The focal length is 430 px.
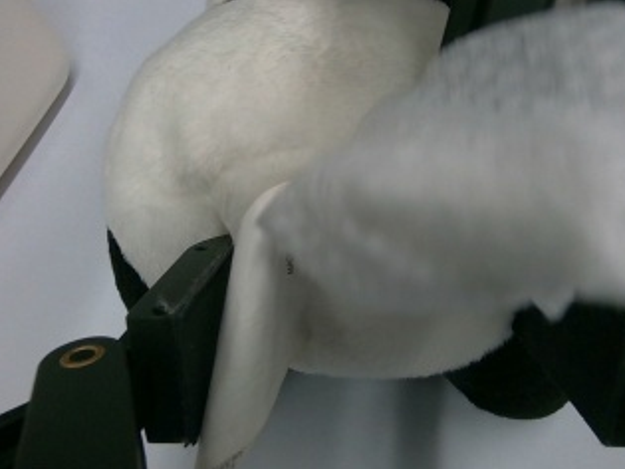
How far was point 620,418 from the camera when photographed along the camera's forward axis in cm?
6.1

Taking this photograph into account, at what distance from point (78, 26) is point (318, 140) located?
0.309m

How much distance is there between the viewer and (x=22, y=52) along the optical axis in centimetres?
24.9

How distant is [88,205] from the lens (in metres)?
0.243

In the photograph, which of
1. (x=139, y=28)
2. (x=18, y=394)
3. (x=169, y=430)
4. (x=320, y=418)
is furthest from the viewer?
(x=139, y=28)

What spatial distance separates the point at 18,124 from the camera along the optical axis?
0.255 meters

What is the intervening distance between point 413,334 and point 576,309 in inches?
1.19

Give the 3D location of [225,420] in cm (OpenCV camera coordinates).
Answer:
(-1.5, 3.3, 7.7)

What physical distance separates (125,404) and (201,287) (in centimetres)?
2.3

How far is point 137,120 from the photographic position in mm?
93

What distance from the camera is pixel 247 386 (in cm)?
7.8

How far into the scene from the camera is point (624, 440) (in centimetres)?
6.3

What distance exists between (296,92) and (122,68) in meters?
0.241

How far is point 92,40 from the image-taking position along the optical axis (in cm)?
31.0

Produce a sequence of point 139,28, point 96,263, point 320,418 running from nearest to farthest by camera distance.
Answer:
point 320,418 < point 96,263 < point 139,28

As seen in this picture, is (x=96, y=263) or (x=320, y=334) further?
(x=96, y=263)

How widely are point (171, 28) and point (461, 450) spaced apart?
309mm

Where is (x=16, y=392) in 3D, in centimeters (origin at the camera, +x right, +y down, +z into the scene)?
(-12.9, 6.9, 19.7)

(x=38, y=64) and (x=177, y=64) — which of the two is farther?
(x=38, y=64)

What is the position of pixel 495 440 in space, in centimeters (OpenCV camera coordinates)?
(7.0, 7.8, 15.9)

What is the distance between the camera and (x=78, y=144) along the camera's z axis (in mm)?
266

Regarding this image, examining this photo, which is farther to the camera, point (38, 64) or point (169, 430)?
point (38, 64)

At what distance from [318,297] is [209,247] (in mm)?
24
